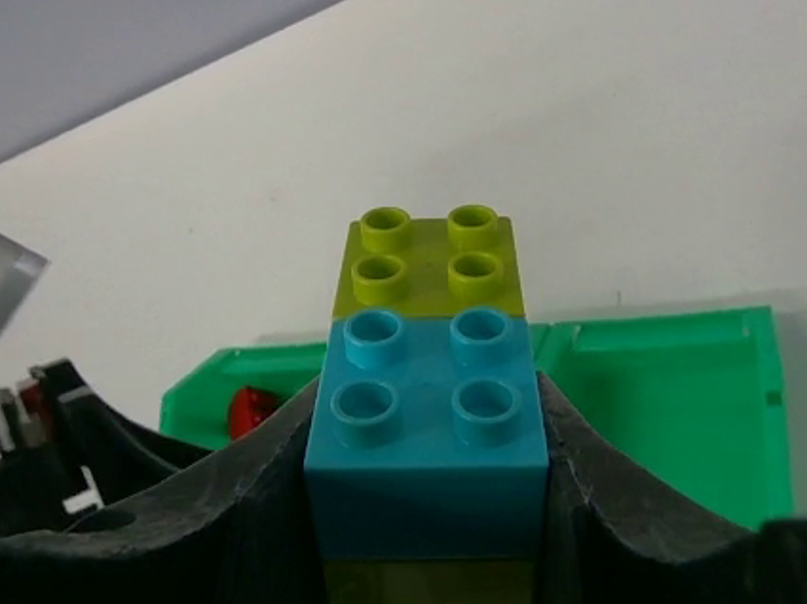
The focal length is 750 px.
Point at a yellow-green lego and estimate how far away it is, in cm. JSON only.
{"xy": [420, 268], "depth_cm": 13.2}
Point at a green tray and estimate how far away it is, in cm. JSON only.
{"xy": [682, 388], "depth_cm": 42.4}
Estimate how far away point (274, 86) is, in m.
0.598
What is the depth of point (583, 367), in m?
0.432
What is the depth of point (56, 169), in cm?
67.8
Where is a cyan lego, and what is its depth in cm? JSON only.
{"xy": [424, 458], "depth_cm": 9.7}
